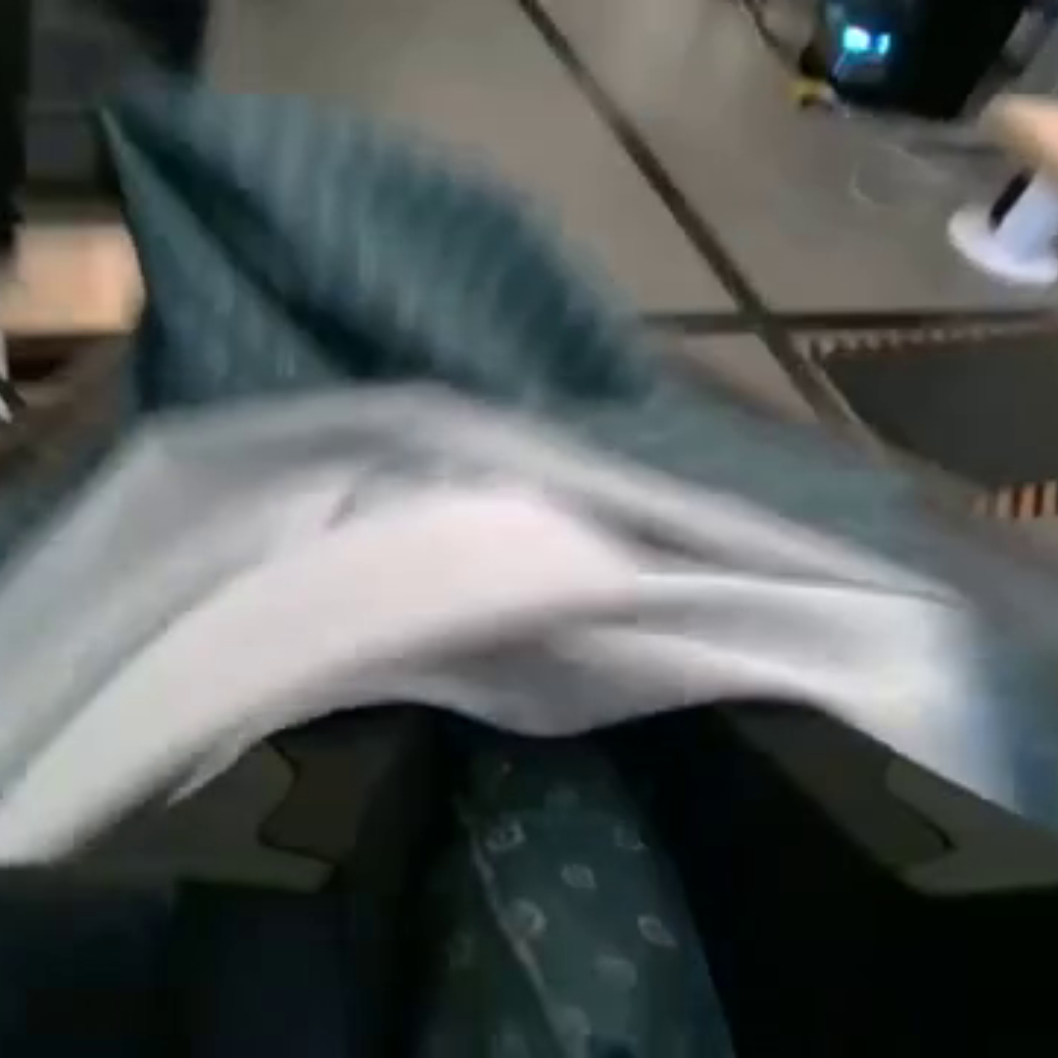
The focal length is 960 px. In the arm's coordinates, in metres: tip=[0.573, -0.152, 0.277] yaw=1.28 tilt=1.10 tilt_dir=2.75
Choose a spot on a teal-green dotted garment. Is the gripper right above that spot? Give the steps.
Teal-green dotted garment: at (539, 883)
Spot straight below the gripper: (538, 693)
Offset right in the picture ≈ -0.002 m
Offset up in the picture ≈ -0.022 m
Picture right, in the arm's axes = (cos(yaw), sin(yaw)) = (cos(1.28), sin(1.28)) = (0.287, 0.958)
Picture up, in the arm's axes = (-sin(yaw), cos(yaw)) = (-0.958, 0.287)
Move = offset right × picture right + offset up × picture up = -0.002 × (0.287, 0.958) + (-0.022) × (-0.958, 0.287) = (0.021, -0.008) m
New position = tip + move = (0.573, -0.152) + (0.021, -0.008) = (0.594, -0.160) m
Length of the move = √(0.021² + (-0.008)²) = 0.022 m
Lined up (within 0.02 m)? 0.022 ≥ 0.02, so no
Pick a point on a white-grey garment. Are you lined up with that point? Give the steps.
White-grey garment: at (509, 589)
Spot straight below the gripper: (538, 693)
Offset right in the picture ≈ -0.009 m
Offset up in the picture ≈ -0.003 m
Picture right, in the arm's axes = (cos(yaw), sin(yaw)) = (cos(1.28), sin(1.28)) = (0.287, 0.958)
Picture up, in the arm's axes = (-sin(yaw), cos(yaw)) = (-0.958, 0.287)
Move = offset right × picture right + offset up × picture up = -0.009 × (0.287, 0.958) + (-0.003) × (-0.958, 0.287) = (0.000, -0.009) m
New position = tip + move = (0.573, -0.152) + (0.000, -0.009) = (0.573, -0.161) m
Length of the move = √(0.000² + (-0.009)²) = 0.009 m
Lined up (within 0.02 m)? 0.009 < 0.02, so yes
